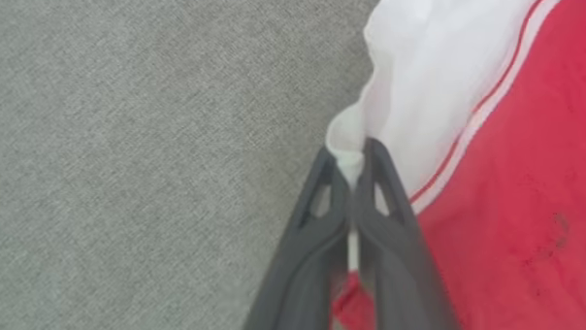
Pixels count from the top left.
### Does the spot at pixel column 244, row 117 sit beyond the 40 centimetres mark from the camera?
No.

### I want the one farther from the camera, the spot at pixel column 560, row 133 or the spot at pixel column 129, row 120. Use a full sentence.
Comparing the spot at pixel column 560, row 133 with the spot at pixel column 129, row 120, the object at greater depth is the spot at pixel column 129, row 120.

### How far does the camera sit from the spot at pixel column 169, row 207? [centimeters] No need to be exact. Use a full sentence.
The estimated depth of the spot at pixel column 169, row 207 from the camera is 23 centimetres.

